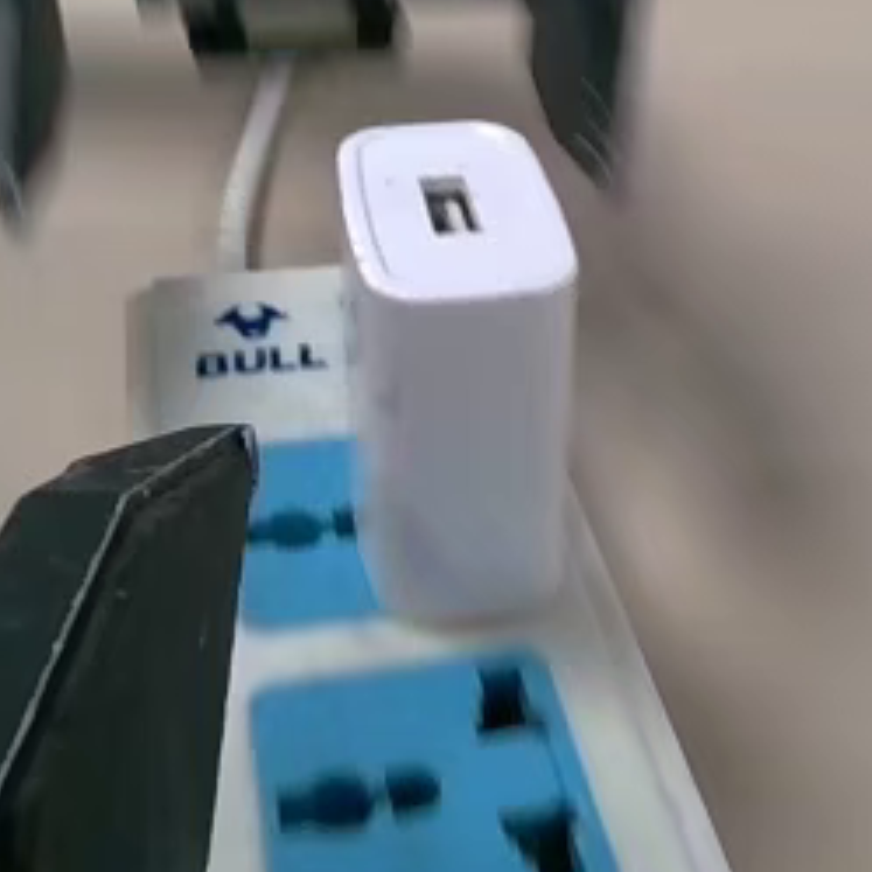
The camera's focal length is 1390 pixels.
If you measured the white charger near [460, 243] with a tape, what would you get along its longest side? Roughly 70 mm.
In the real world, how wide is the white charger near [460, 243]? Roughly 26 mm.
